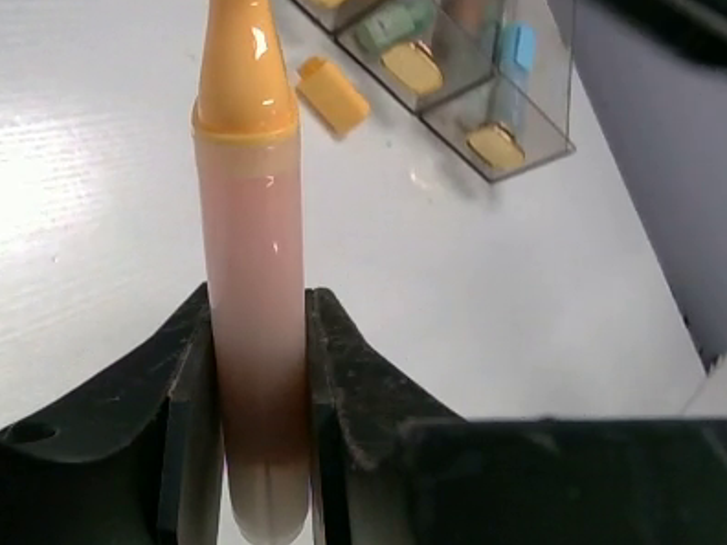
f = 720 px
<question>What's the distance to the point at 395,151 from the camera position?
1: 17 in
2: 8 in</question>
<answer>1</answer>
<question>Please tell me whether the point at 494,294 or the point at 650,52 is farther from the camera.
1: the point at 494,294
2: the point at 650,52</question>
<answer>2</answer>
<question>The point at 535,79 is how far from the point at 257,232?
1: 48 in
2: 11 in
3: 30 in
4: 18 in</question>
<answer>4</answer>
<question>Work out how far the point at 257,232 is from the camera's viewpoint.
1: 4 in
2: 2 in</question>
<answer>1</answer>
<question>How much is the distance from the point at 114,32 to the point at 210,193?
1: 10 in
2: 20 in</question>
<answer>1</answer>
<question>Along the viewing direction, how far away is the point at 210,193?
1: 4 in
2: 6 in</question>
<answer>1</answer>
